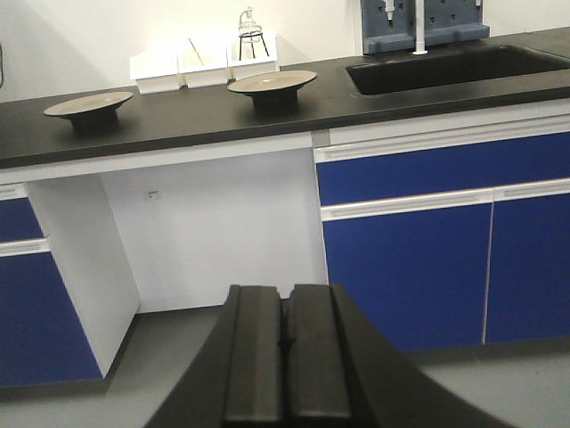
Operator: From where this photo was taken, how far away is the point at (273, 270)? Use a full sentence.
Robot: The point at (273, 270) sits 1524 millimetres from the camera.
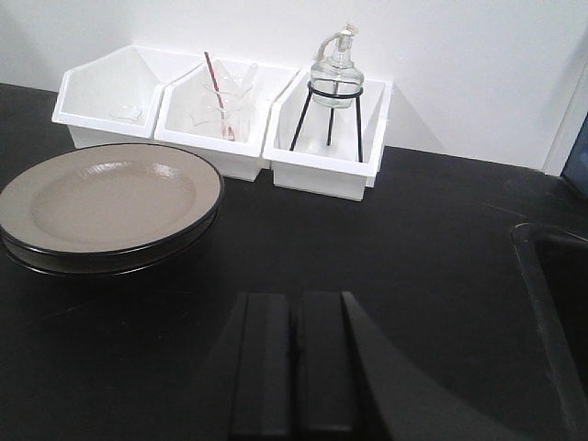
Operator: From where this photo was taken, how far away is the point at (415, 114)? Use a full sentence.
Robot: The point at (415, 114) sits 774 millimetres from the camera.
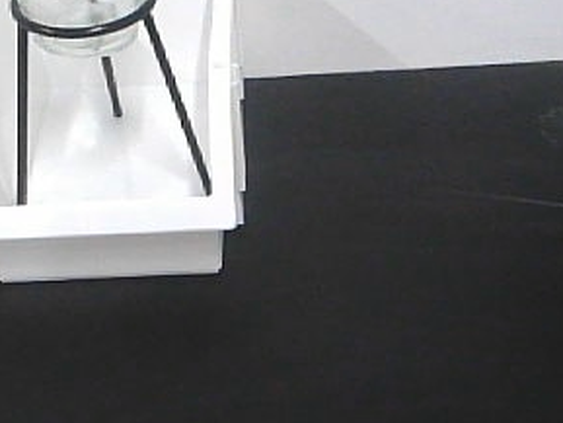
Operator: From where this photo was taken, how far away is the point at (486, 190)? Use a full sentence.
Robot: The point at (486, 190) sits 599 millimetres from the camera.
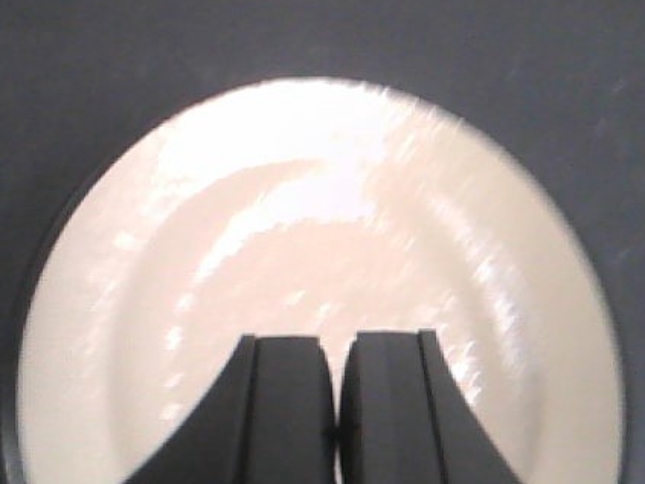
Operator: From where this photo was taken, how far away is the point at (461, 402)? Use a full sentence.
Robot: The point at (461, 402) sits 96 millimetres from the camera.
